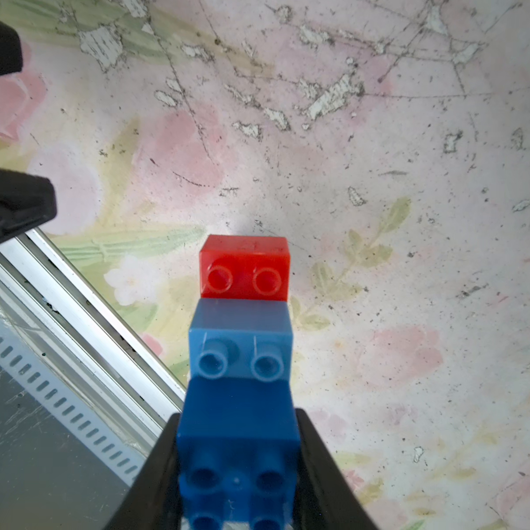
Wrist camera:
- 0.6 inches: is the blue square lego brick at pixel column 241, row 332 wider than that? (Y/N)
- Y
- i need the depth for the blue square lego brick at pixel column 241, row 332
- 3.5 inches
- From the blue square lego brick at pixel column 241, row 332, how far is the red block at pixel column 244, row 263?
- 1.0 inches
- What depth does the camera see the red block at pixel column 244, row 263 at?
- 4.1 inches
